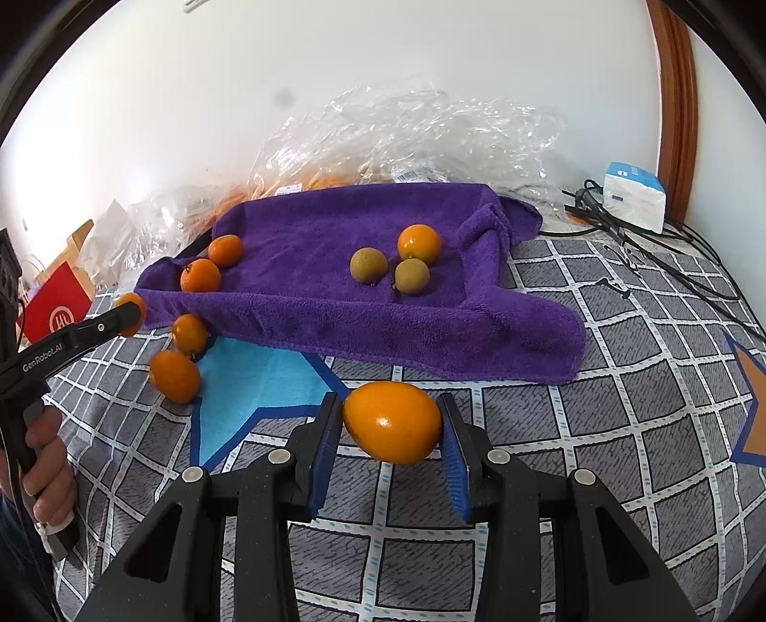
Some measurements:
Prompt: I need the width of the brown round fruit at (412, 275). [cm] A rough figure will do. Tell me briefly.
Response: 2 cm wide.

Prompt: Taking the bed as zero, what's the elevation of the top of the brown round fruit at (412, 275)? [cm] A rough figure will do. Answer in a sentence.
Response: Its top is 2 cm up.

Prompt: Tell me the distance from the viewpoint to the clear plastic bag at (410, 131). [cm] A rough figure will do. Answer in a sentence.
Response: The depth is 34 cm.

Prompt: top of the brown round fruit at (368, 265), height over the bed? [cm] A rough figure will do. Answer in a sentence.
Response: Its top is 3 cm up.

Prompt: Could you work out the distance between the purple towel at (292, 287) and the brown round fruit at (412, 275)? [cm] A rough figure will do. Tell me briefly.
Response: About 10 cm apart.

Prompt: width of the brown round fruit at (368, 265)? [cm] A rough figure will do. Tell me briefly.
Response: 3 cm, roughly.

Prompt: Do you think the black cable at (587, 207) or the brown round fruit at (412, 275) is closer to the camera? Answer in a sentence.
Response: The brown round fruit is in front.

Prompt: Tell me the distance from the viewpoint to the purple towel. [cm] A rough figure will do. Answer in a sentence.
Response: The depth is 23 cm.

